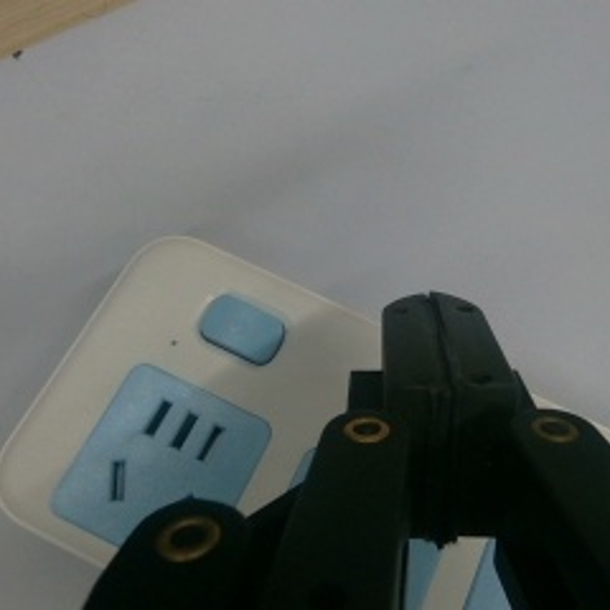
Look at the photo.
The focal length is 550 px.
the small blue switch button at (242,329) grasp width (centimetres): 1.1
